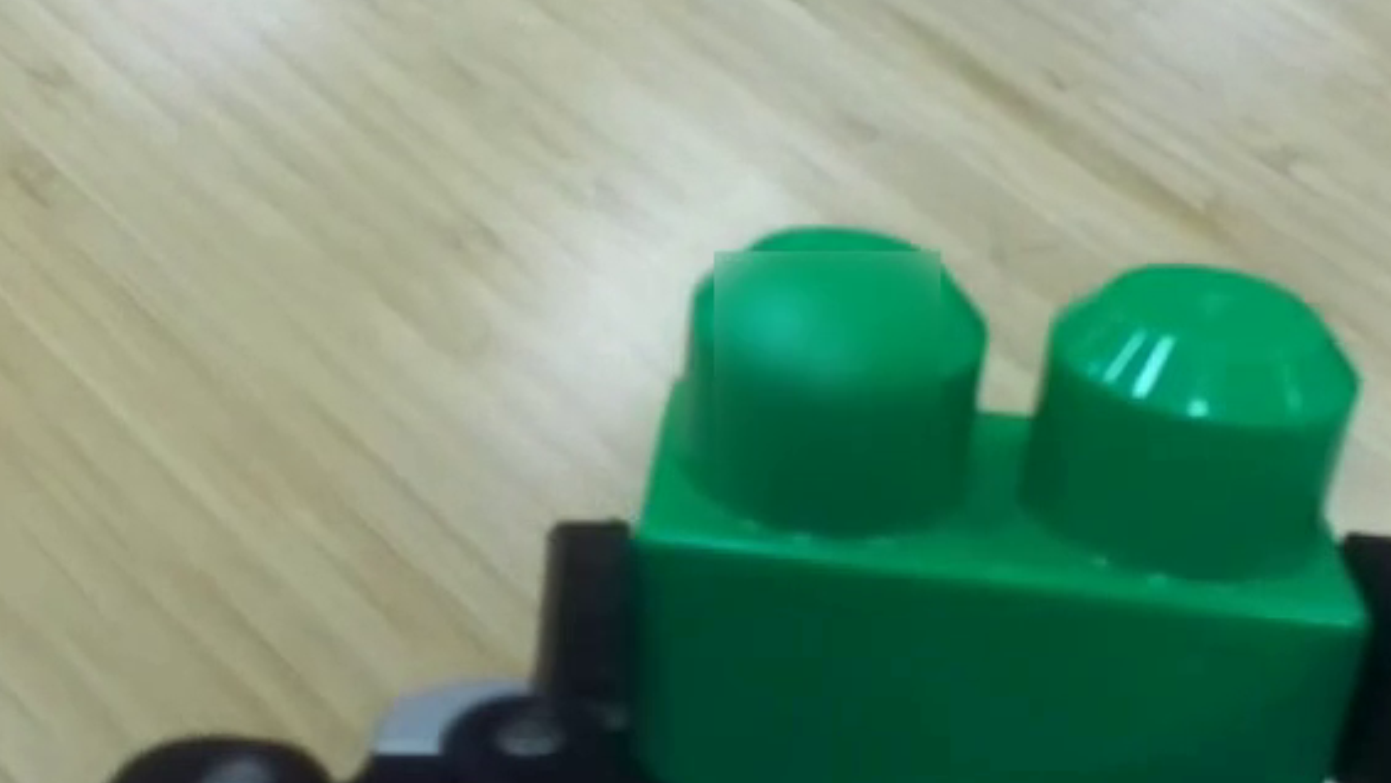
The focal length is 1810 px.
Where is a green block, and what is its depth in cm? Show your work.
Pixel: (983, 720)
Opposite edges: (634, 539), (1365, 624)
Size in the image = sqrt((1365 - 634)^2 + (624 - 539)^2) = 736 px
Actual size ≈ 6.0 cm
Depth = focal length * actual size / size in the image = 1810 * 6.0 / 736 = 14.8 cm
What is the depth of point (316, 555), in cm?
26.6
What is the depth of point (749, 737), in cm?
15.8
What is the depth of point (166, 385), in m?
0.283
